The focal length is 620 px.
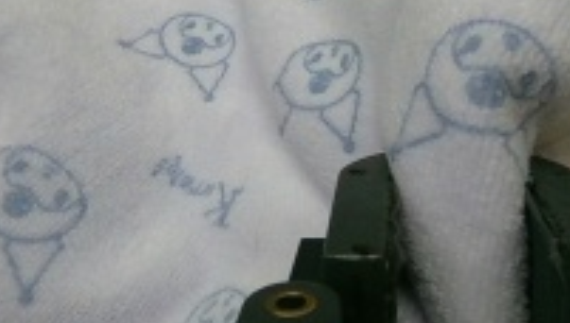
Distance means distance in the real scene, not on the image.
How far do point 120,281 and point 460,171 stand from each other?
0.060 metres

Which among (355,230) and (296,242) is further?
(296,242)

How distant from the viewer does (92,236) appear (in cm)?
11.7

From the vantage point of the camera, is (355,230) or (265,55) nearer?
(355,230)

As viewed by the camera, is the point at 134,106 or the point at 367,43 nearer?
the point at 367,43

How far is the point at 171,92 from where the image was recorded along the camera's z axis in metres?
0.140

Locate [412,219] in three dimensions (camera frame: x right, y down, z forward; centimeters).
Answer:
(1.9, 0.9, 9.1)

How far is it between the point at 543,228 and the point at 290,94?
0.198 feet

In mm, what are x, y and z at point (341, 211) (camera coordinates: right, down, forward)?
(8, 7, 87)

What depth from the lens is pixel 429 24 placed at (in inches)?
3.67

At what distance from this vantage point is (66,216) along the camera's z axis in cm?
12.0

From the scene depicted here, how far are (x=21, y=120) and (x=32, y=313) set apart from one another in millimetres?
40

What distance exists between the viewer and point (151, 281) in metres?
0.108

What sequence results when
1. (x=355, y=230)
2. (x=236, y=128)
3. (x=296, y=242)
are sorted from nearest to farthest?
(x=355, y=230), (x=296, y=242), (x=236, y=128)

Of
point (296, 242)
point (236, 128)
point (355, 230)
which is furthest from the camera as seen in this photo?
point (236, 128)

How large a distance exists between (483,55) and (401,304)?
4.0 cm

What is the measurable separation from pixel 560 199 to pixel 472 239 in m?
0.014

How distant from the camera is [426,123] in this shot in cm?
9.0

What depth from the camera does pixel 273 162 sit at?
0.123m

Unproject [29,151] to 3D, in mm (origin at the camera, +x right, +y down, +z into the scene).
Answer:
(-47, -2, 127)

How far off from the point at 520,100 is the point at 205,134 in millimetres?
68

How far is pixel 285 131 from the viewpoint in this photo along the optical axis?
124 mm

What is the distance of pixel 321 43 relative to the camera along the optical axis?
12.6cm
